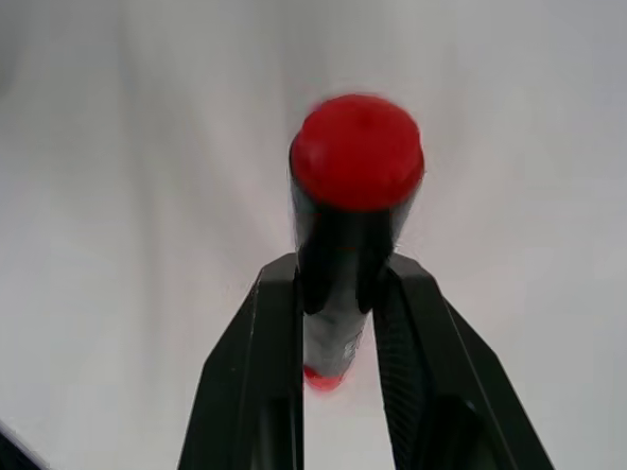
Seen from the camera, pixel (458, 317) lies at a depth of 7 centimeters.
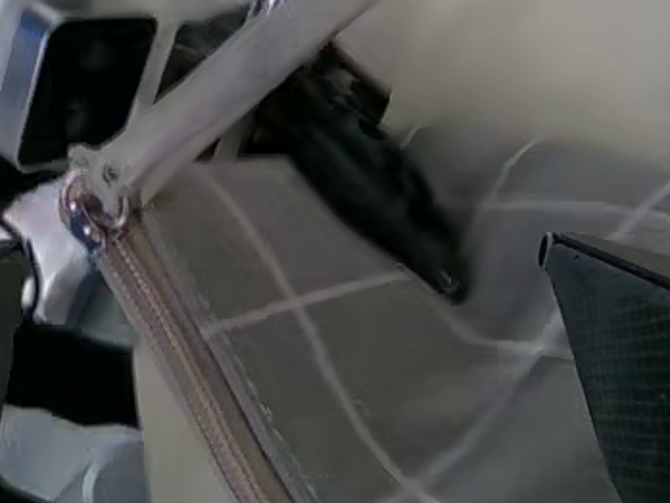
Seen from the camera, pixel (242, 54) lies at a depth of 18 centimeters.
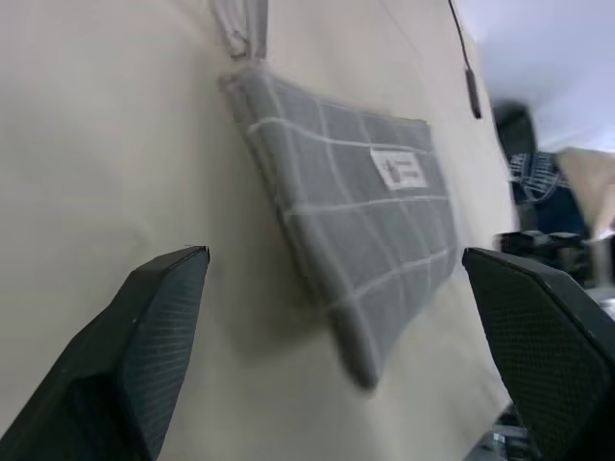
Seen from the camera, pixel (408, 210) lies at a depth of 21 centimeters.
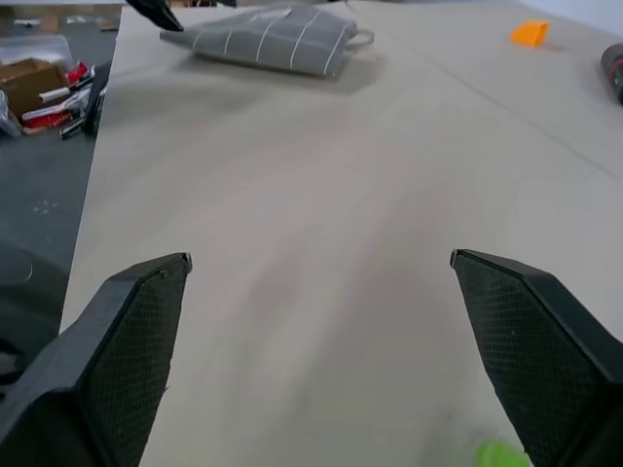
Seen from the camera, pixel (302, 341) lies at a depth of 18 centimeters.
